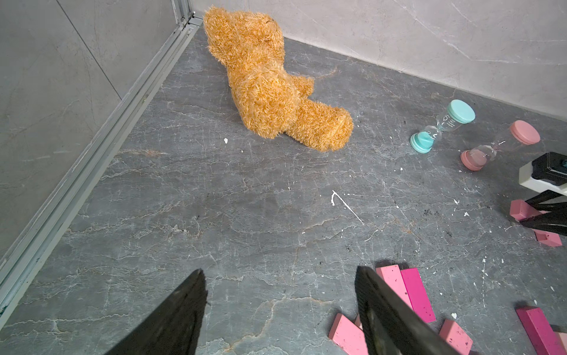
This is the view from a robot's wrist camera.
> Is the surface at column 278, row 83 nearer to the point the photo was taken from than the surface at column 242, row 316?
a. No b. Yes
b. Yes
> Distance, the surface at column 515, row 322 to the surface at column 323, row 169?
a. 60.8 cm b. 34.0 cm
b. 34.0 cm
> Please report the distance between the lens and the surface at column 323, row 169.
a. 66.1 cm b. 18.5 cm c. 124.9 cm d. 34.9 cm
d. 34.9 cm
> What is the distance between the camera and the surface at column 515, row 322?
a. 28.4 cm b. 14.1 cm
a. 28.4 cm
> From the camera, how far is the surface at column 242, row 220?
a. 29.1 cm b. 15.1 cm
a. 29.1 cm
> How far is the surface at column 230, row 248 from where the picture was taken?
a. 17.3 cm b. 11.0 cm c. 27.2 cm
c. 27.2 cm
